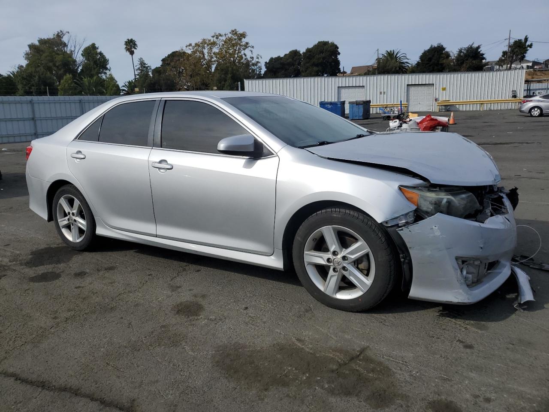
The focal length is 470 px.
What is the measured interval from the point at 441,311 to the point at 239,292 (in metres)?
1.55

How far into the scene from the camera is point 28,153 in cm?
518

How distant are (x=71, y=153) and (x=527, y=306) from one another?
4238mm

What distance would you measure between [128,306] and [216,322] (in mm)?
791

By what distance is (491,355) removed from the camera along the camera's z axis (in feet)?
8.98

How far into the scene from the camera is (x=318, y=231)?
3.31 m

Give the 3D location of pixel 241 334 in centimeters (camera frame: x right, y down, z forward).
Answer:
(-22, 86, 312)

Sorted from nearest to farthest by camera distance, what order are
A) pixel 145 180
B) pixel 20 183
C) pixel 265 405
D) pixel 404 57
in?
1. pixel 265 405
2. pixel 145 180
3. pixel 20 183
4. pixel 404 57

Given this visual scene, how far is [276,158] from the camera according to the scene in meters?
3.49

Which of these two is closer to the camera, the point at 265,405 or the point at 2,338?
the point at 265,405

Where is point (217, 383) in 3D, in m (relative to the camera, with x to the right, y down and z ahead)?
(-0.31, 0.98, 2.59)

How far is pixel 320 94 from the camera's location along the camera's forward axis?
41906 millimetres

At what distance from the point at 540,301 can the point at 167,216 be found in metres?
3.00

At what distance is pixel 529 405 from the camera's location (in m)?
2.28

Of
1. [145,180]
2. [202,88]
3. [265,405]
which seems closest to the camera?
[265,405]

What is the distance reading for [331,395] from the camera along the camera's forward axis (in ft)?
8.02

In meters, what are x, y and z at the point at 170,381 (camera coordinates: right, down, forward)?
(-0.58, 0.98, 2.62)

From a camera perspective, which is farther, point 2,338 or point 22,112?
point 22,112

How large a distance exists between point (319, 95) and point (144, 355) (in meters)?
40.8

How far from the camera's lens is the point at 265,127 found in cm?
371

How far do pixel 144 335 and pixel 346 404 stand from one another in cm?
148

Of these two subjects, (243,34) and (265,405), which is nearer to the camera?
(265,405)

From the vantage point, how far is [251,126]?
3.69 metres
